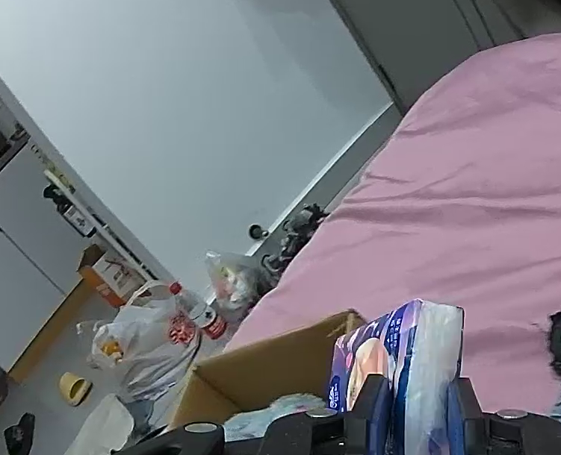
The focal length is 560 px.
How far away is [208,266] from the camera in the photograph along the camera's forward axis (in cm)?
141.1

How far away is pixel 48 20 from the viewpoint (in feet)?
4.162

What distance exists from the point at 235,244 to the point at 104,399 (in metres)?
0.665

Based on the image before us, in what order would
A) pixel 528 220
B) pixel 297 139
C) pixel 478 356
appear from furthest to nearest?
pixel 297 139, pixel 528 220, pixel 478 356

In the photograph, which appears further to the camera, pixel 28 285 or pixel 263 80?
pixel 28 285

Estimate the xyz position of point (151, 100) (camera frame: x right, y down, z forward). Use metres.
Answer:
(-0.351, -0.331, 1.429)

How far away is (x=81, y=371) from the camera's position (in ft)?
6.494

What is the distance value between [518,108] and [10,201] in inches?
91.64

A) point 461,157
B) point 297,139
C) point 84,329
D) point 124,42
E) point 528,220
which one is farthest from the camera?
point 297,139

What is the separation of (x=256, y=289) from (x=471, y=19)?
890 mm

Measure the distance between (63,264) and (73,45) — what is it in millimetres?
1395

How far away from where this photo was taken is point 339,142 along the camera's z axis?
172.5 centimetres

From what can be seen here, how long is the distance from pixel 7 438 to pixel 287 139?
1.518 m

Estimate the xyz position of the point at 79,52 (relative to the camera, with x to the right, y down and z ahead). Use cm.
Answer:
(-53.3, -43.9, 132.3)

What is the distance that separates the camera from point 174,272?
4.918 ft

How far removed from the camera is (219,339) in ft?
4.897

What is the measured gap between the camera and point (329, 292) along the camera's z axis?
52.4cm

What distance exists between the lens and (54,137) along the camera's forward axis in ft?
4.330

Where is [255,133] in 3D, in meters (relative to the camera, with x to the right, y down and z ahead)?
(-0.076, -0.265, 1.587)

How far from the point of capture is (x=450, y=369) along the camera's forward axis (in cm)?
12.9

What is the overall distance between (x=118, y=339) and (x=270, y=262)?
46.3 cm

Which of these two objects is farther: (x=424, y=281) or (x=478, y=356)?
(x=424, y=281)

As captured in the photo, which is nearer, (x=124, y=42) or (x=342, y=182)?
(x=124, y=42)
